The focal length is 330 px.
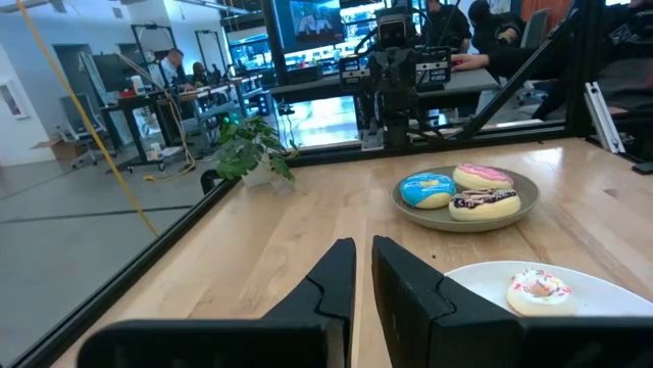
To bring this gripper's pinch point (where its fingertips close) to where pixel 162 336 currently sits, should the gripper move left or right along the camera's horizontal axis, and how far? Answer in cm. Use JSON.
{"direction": "left", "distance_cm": 2.8}

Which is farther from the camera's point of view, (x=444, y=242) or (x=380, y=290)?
(x=444, y=242)

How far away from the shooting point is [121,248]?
2290 mm

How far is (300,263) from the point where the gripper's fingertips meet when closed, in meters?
0.317

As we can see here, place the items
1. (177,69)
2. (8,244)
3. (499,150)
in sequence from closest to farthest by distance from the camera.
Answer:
1. (499,150)
2. (8,244)
3. (177,69)

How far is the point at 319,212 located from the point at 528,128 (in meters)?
0.509

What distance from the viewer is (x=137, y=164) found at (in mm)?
3998

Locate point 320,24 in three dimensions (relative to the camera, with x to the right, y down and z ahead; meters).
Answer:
(-0.032, -0.626, 1.264)

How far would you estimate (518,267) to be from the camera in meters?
0.320

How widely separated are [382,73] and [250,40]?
4.177m

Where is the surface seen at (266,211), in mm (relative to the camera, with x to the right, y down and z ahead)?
(-108, 41, 572)

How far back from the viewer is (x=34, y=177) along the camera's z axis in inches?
161.51

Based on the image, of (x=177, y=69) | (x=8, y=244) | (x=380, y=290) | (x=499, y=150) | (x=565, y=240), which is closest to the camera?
(x=380, y=290)

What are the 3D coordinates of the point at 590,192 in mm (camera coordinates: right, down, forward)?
(365, 8, 457)

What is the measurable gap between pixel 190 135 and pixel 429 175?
13.386 ft

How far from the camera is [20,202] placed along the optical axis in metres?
3.498

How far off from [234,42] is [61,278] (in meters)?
3.288

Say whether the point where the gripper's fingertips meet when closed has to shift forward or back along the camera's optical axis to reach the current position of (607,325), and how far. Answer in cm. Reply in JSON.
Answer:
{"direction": "back", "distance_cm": 7.5}

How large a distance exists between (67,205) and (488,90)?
3.810m

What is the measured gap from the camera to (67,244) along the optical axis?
8.109ft

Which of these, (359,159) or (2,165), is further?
(2,165)

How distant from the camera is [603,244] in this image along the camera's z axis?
0.351 metres

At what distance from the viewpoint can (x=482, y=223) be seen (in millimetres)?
390

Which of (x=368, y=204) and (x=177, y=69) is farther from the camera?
(x=177, y=69)

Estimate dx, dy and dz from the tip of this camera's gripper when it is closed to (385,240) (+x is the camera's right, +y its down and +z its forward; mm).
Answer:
(7, -3, -8)

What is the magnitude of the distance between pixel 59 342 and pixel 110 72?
4.508 metres

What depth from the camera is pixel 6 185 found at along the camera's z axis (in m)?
3.914
